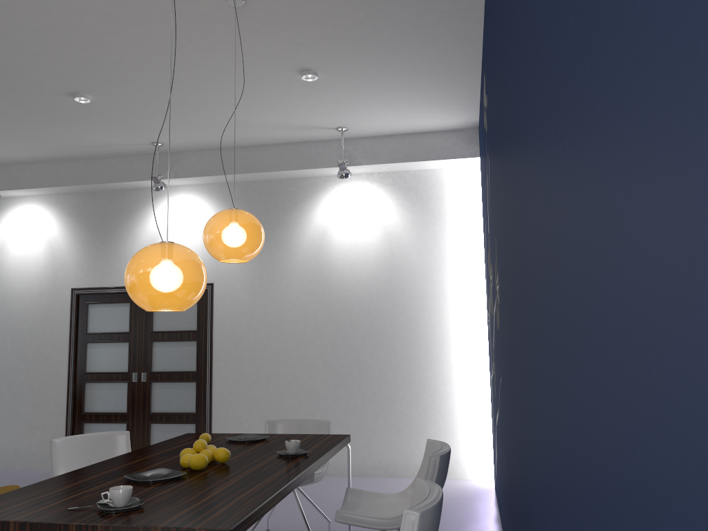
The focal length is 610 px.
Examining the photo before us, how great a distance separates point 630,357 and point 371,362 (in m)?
5.77

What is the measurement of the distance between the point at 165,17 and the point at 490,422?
463cm

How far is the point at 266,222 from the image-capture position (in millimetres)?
6821

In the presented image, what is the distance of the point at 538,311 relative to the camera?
64.4 inches

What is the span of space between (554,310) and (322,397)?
17.5 ft

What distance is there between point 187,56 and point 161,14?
23.3 inches

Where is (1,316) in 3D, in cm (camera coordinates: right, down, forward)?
(-419, 60, 729)

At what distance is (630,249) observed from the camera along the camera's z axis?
71cm

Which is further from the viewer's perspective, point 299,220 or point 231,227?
point 299,220

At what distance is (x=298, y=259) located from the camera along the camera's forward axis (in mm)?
6702

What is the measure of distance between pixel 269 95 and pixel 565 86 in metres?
4.48

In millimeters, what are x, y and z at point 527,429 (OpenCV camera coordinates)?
(596, 561, 2102)

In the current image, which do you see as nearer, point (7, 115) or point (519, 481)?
point (519, 481)

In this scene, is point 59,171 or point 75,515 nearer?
point 75,515

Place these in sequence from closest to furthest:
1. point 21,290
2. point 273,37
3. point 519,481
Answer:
1. point 519,481
2. point 273,37
3. point 21,290

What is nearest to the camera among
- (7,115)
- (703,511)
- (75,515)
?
(703,511)

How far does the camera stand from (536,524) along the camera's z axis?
1.95 metres

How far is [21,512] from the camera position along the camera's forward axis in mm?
2211

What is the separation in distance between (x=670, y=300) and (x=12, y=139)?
6975 millimetres

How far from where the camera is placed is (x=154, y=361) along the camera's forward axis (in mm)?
6904

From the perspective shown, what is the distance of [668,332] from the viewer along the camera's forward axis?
1.93ft

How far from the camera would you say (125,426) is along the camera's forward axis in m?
6.87

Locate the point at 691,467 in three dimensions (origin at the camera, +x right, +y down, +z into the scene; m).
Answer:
(0.30, 0.18, 0.54)
